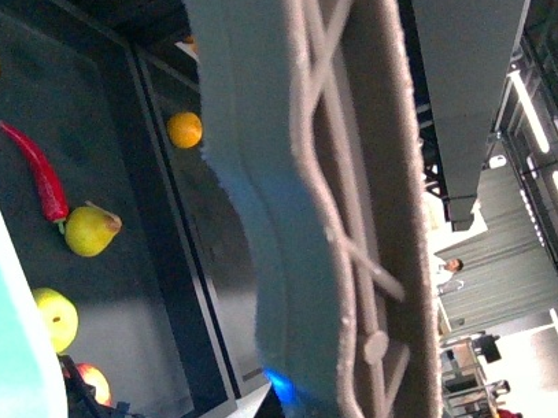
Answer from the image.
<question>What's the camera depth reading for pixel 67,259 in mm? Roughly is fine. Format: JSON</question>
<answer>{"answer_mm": 761}</answer>
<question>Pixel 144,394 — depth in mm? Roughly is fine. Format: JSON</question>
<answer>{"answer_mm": 805}</answer>
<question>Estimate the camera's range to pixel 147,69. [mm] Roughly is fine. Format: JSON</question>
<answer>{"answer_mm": 1105}</answer>
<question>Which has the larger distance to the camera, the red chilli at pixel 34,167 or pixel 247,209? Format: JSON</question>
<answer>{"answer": "red chilli at pixel 34,167"}</answer>
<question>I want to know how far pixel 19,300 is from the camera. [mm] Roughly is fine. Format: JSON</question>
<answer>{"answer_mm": 212}</answer>
